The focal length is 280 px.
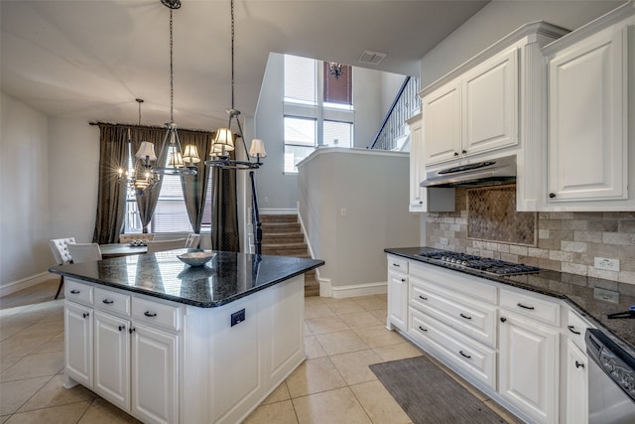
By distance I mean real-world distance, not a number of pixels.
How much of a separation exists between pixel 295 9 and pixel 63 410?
3580 millimetres

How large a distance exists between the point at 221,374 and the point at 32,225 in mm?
5569

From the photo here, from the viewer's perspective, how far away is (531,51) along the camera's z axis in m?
1.81

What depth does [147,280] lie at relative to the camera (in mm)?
1814

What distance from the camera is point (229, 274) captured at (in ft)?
6.62

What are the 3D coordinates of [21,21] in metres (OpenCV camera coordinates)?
(-2.81, -1.81, 2.65)

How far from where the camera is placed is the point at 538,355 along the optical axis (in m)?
1.57

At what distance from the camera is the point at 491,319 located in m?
1.87

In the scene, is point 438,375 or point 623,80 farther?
point 438,375

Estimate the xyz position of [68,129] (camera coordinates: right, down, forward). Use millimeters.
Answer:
(-4833, -1601, 5422)

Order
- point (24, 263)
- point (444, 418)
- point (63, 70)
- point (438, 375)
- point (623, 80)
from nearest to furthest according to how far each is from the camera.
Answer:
point (623, 80), point (444, 418), point (438, 375), point (63, 70), point (24, 263)

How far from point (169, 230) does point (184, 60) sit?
12.4ft

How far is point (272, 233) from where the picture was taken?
211 inches

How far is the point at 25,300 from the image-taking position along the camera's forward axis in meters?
4.14

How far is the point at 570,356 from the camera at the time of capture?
141 centimetres

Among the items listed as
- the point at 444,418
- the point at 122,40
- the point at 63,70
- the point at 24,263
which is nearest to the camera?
the point at 444,418

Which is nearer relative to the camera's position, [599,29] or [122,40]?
[599,29]

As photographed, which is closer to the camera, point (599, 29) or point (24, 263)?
point (599, 29)

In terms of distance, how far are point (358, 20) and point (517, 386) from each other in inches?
125

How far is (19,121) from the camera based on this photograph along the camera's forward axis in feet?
15.1

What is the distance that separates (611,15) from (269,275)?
243 centimetres

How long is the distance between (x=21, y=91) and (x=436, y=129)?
593 cm

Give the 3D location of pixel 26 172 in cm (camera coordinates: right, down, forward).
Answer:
(-497, -68, 476)
